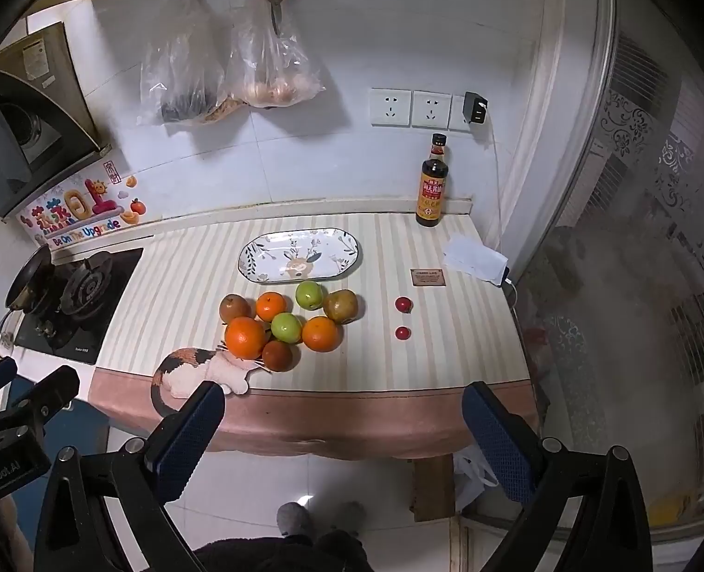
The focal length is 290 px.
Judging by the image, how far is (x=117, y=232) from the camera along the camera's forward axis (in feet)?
2.361

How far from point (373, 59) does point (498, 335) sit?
598 mm

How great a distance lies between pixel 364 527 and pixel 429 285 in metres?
0.967

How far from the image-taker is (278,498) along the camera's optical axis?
0.888 m

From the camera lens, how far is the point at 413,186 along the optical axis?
690mm

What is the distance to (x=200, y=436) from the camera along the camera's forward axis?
0.084 meters

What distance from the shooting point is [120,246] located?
724 mm

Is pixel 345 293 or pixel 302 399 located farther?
pixel 345 293

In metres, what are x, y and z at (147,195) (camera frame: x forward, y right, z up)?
(0.644, -0.585, 0.271)

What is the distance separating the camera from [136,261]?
2.206ft

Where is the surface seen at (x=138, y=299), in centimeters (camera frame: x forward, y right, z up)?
(58.7, -54.4, -2.7)

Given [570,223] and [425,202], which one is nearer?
[570,223]

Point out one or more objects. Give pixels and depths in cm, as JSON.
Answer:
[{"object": "oval patterned plate", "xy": [300, 256], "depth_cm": 63.9}, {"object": "dark sauce bottle", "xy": [432, 186], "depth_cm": 60.8}, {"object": "small brown card", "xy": [427, 277], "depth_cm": 60.2}, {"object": "white cloth", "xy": [477, 260], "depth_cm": 60.9}]

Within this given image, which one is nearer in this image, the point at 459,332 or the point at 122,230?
the point at 459,332

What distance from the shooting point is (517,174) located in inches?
20.29

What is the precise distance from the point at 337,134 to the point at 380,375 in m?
0.506

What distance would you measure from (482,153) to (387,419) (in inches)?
24.62

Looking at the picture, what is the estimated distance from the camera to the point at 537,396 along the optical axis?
598 mm
